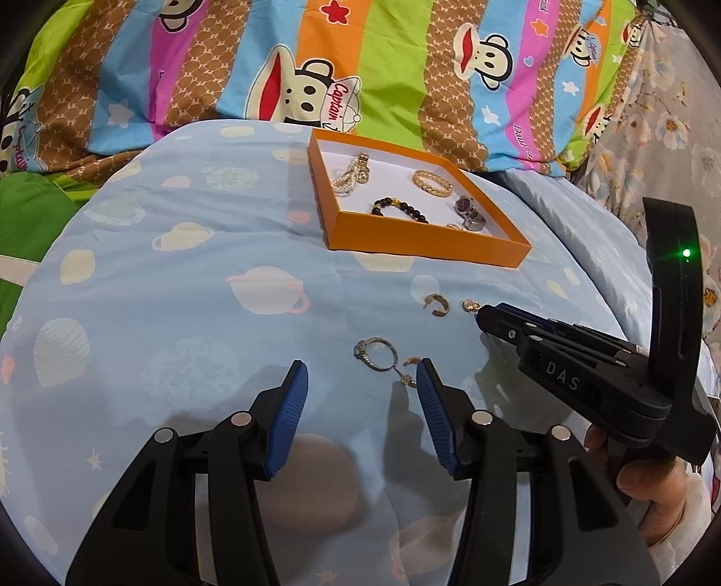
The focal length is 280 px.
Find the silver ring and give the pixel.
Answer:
(376,354)

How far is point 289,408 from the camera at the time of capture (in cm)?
9.1

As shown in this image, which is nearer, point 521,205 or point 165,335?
point 165,335

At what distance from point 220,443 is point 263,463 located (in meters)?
0.014

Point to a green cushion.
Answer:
(27,212)

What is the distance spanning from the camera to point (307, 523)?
83 mm

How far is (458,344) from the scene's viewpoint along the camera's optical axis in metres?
0.172

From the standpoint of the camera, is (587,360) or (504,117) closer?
(587,360)

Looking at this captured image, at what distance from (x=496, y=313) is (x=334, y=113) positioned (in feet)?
1.522

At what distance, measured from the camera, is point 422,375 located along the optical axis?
0.112 metres

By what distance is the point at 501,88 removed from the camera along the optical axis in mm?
523

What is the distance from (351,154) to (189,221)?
23.8 centimetres

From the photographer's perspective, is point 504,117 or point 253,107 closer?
point 253,107

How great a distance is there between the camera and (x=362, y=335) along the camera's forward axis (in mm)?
156

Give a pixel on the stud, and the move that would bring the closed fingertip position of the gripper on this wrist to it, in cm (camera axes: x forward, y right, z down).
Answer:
(471,307), offset (6.7, 8.4, -2.4)

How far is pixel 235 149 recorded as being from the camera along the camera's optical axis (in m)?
0.274

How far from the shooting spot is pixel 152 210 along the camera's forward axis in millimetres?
171

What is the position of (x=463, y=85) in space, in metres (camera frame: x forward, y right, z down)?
(0.494, 0.246, -0.496)

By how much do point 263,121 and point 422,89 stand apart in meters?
0.330

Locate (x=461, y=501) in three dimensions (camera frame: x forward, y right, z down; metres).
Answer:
(0.103, 0.050, 0.104)
